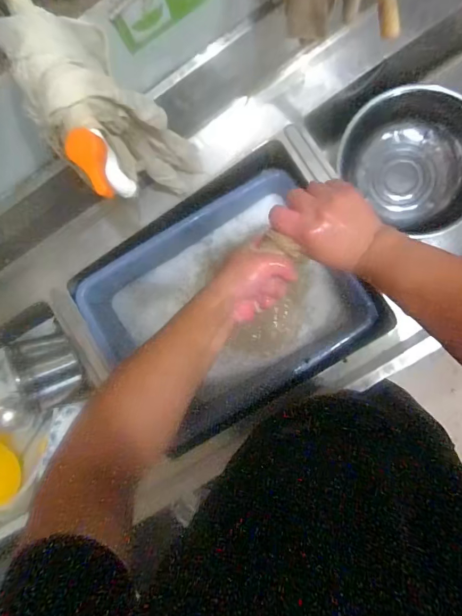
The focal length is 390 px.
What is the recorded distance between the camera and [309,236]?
435mm

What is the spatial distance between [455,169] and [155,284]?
697 mm

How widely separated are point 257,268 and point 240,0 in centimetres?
38.8

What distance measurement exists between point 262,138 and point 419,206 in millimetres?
437

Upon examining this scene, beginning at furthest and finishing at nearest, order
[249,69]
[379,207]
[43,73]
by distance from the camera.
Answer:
1. [379,207]
2. [249,69]
3. [43,73]

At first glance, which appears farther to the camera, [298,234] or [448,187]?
[448,187]

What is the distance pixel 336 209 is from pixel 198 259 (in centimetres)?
48.7

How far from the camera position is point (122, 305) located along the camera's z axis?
83.1 cm

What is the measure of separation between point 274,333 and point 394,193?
444 millimetres

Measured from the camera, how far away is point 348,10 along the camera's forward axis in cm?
45.9

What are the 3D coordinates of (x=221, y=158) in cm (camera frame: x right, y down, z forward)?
(-1.8, -28.4, 73.3)

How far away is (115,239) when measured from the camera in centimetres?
75.9

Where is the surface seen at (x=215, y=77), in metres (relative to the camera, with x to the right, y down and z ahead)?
(-0.025, -0.372, 0.624)

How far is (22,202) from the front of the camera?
2.206ft

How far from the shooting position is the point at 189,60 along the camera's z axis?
579mm

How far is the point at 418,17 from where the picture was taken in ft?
2.254

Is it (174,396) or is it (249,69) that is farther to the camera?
(249,69)

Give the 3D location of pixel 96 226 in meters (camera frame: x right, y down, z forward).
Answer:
(-0.259, -0.158, 0.745)

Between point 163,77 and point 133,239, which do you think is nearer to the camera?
point 163,77

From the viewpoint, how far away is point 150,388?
421 mm

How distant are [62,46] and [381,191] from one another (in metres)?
0.749

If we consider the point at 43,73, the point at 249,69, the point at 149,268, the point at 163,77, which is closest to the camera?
the point at 43,73

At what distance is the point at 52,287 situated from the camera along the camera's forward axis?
0.763m
